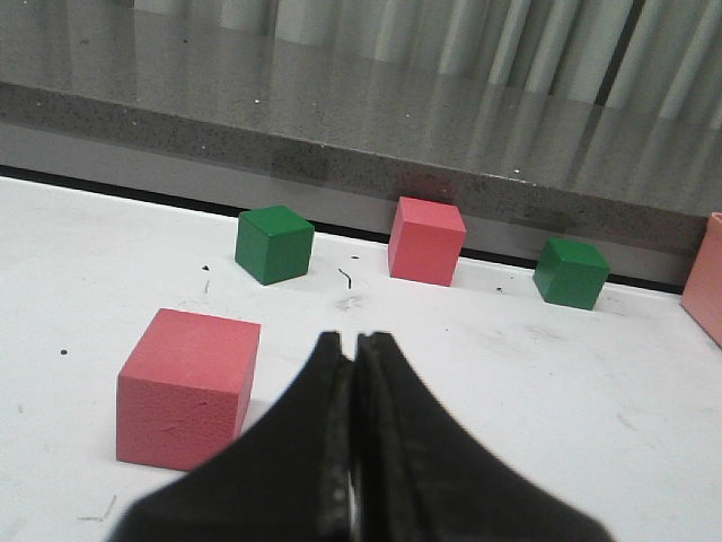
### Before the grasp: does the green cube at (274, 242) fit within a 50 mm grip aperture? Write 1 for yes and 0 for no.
0

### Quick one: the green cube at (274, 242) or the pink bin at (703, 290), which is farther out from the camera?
The pink bin

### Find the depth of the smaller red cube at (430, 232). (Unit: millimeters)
503 mm

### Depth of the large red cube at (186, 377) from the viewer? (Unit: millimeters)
271 mm

